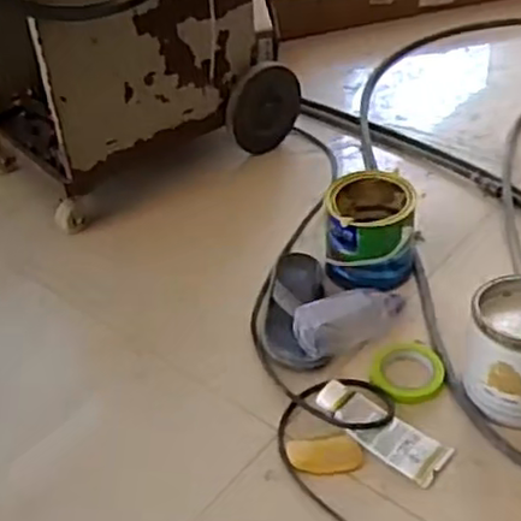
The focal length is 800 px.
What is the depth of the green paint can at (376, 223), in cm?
135.6
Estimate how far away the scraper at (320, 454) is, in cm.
110.1
